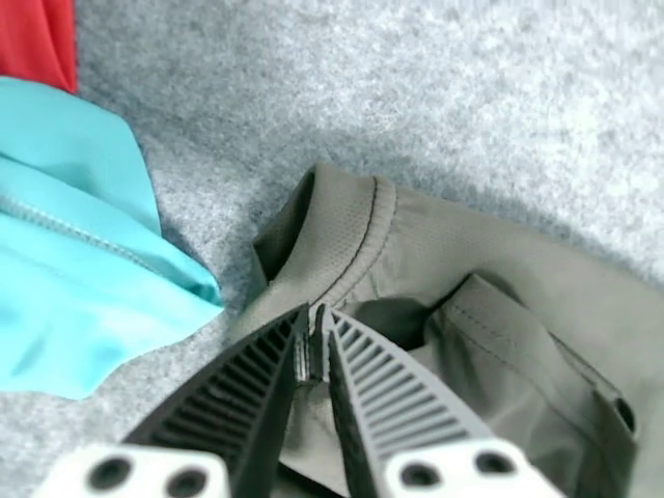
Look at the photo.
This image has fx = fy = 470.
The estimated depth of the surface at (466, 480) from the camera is 3in.
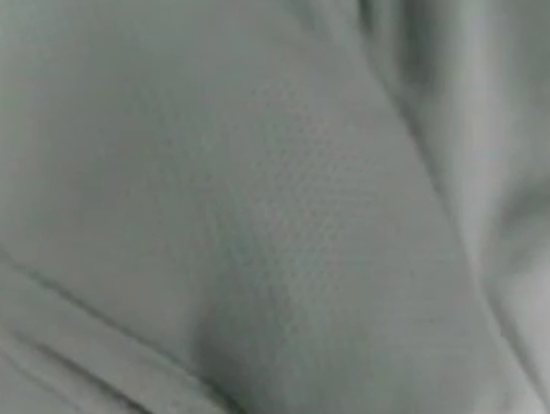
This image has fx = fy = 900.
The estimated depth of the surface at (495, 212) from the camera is 6in.
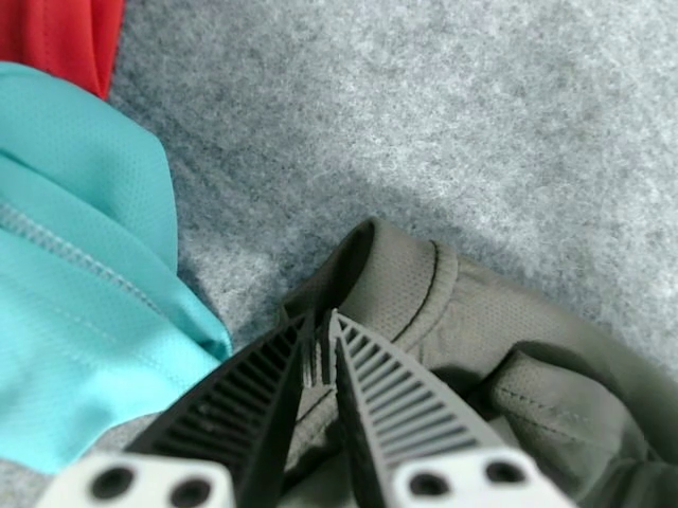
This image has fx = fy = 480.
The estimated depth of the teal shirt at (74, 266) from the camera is 4in.
